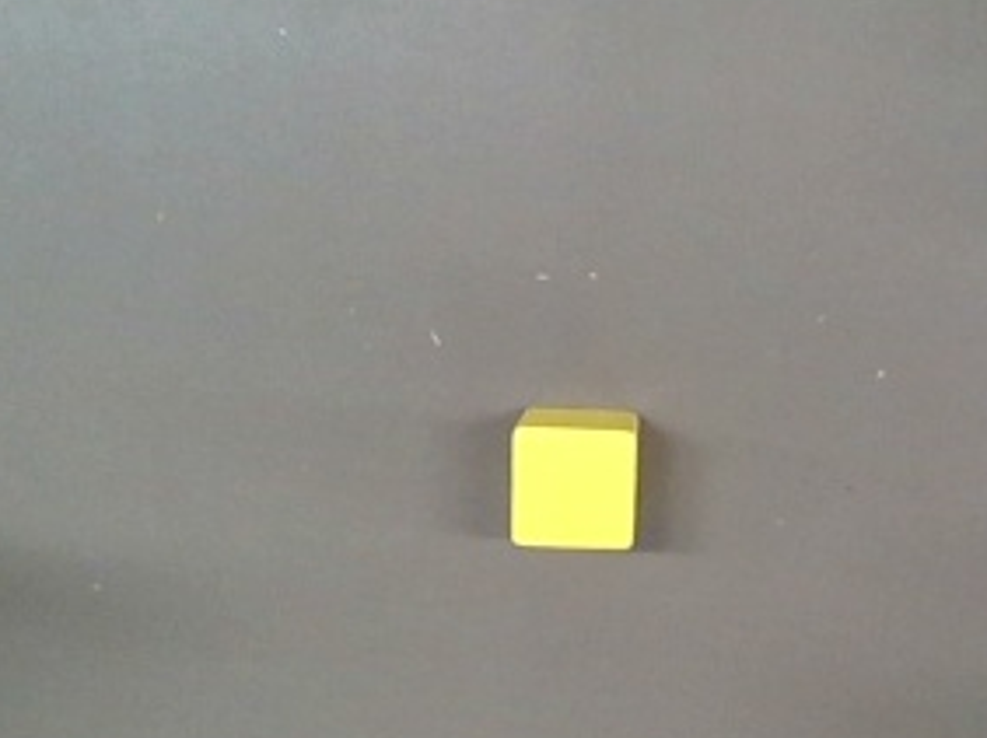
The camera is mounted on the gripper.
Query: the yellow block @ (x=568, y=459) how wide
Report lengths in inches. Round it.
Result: 2 in
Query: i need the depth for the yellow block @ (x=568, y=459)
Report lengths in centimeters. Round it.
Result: 55 cm
